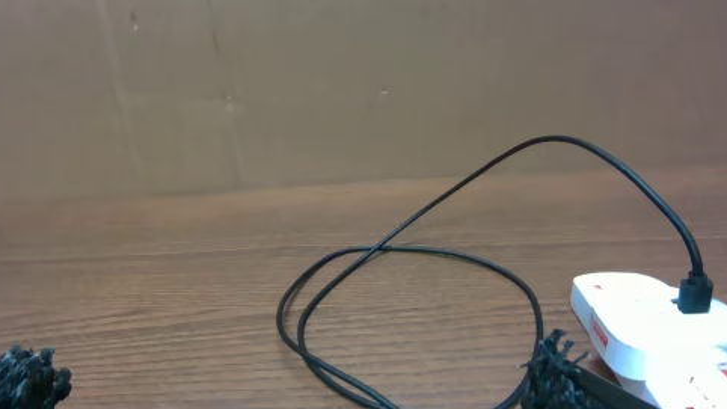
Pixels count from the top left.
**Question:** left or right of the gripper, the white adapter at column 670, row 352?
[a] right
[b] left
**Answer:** a

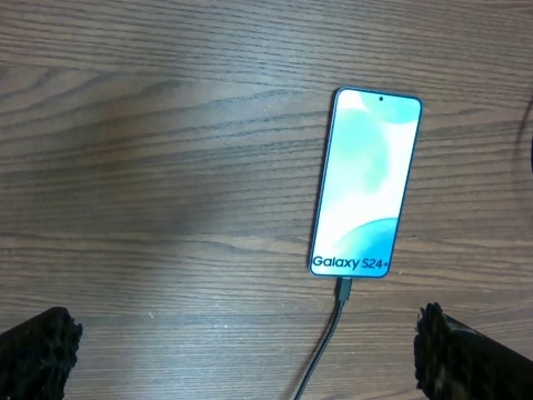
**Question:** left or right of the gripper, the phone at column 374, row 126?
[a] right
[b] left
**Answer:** a

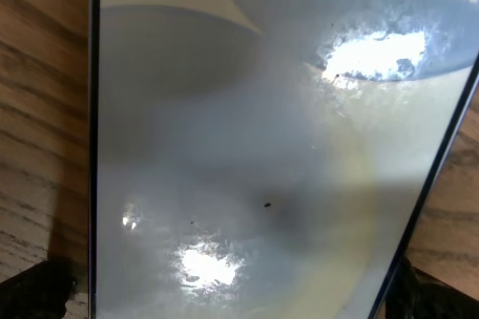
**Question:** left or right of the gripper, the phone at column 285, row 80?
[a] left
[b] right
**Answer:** b

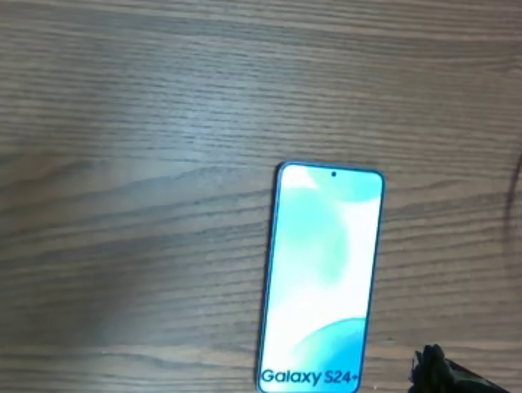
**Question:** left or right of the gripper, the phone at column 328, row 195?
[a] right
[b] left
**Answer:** a

